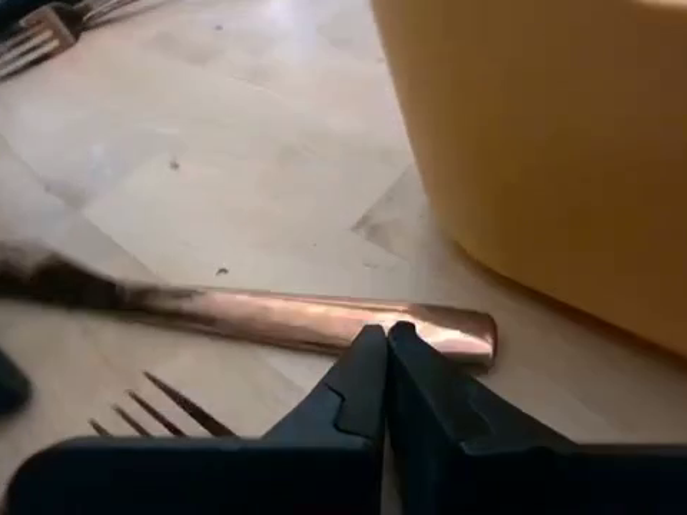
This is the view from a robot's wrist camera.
Input: Please report the distance between the lens and the copper handle @ (454,332). In inches, please. Reply in plain English.
Output: It's about 4.4 in away.
Input: Please report the distance between the lens and the long handle @ (269,318). In inches, please. Reply in plain English.
Output: It's about 5.0 in away.
Input: Please report the distance between the lens and the point at (205,248). In inches, please. Reply in plain English.
Output: It's about 6.0 in away.
Input: Please report the distance between the lens and the point at (349,39). In inches, please. Reply in plain English.
Output: It's about 8.7 in away.
Input: Please report the distance between the lens and the point at (331,378). In inches, please. Reply in plain English.
Output: It's about 2.9 in away.
Input: Please report the distance between the lens and the point at (202,359). In inches, please. Reply in plain English.
Output: It's about 4.9 in away.
